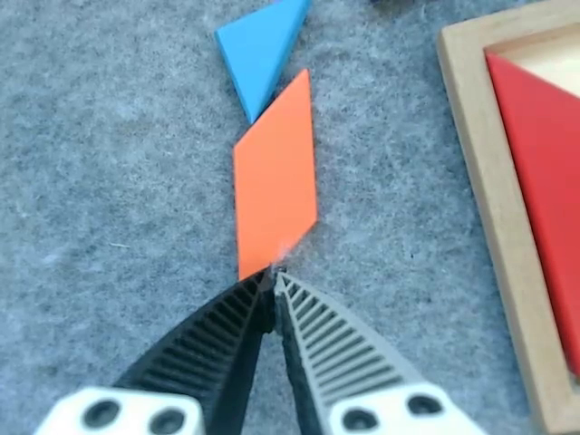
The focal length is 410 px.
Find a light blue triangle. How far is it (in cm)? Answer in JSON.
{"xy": [263, 45], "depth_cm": 12.9}
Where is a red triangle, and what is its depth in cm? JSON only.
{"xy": [544, 136], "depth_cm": 11.6}
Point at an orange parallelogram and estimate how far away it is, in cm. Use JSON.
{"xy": [275, 186], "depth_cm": 12.4}
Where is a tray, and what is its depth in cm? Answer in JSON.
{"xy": [476, 181], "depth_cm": 12.0}
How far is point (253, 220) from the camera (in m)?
0.125
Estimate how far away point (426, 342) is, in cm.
12.5
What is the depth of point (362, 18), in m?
0.134
